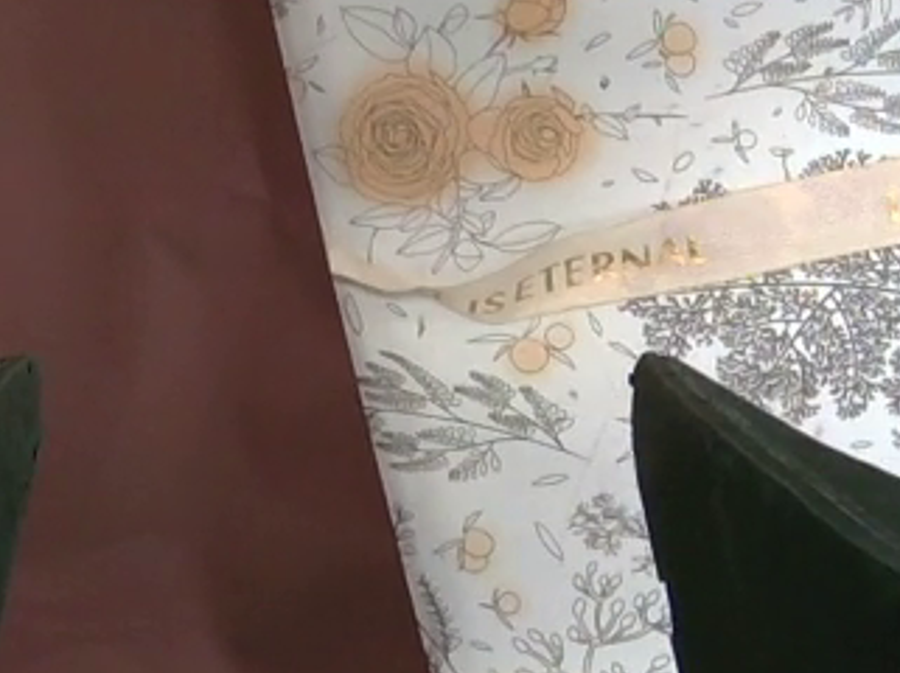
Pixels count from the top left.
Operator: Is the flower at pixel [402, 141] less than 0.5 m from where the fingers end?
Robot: Yes
